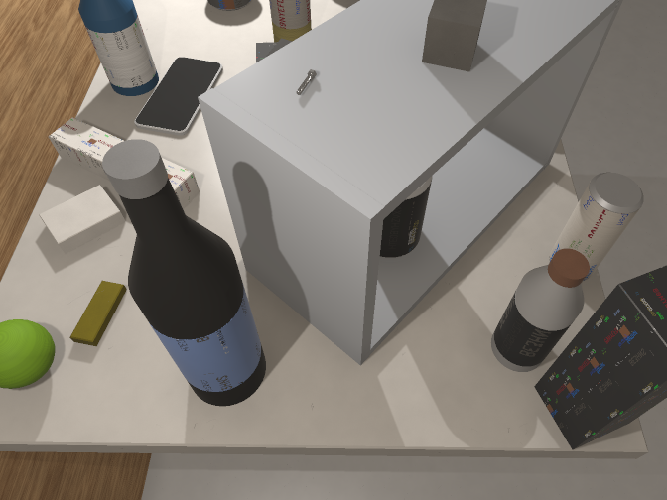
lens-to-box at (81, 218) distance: 63.8 cm
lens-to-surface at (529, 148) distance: 69.6 cm
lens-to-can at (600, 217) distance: 50.8 cm
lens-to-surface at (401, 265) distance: 60.2 cm
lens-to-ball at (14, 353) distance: 50.4 cm
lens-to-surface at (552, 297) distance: 43.9 cm
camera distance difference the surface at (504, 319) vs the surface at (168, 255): 16.1 cm
